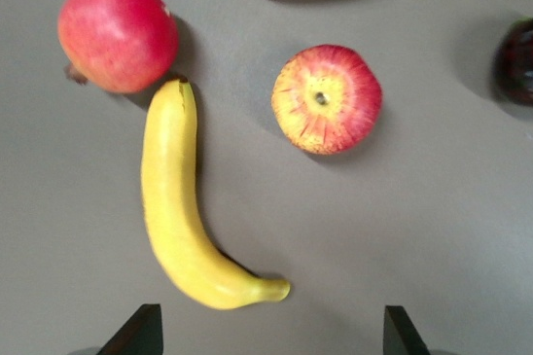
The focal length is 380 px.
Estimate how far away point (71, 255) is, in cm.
33.4
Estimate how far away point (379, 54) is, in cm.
29.4
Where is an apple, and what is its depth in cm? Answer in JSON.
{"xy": [327, 92], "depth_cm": 23.8}
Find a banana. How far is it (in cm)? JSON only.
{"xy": [212, 279], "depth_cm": 28.8}
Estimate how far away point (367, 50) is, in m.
0.295
